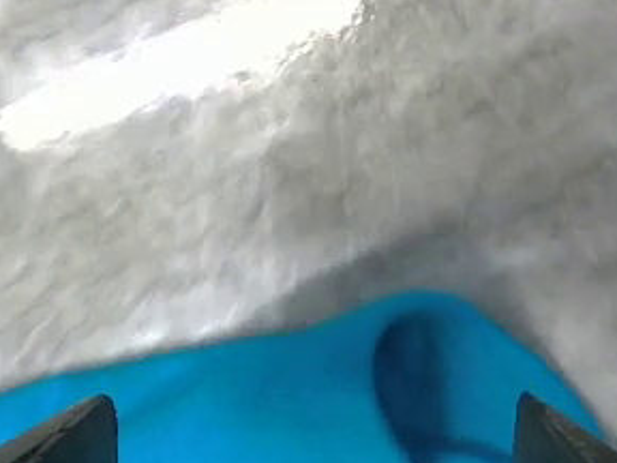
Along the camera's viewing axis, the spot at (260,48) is 16.9 centimeters out.
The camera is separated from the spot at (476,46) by 15.6 centimeters.
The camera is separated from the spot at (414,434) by 18.3 centimeters.
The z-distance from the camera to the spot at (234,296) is 18.8 centimeters.
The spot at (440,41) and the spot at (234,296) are 7.1 centimeters apart.
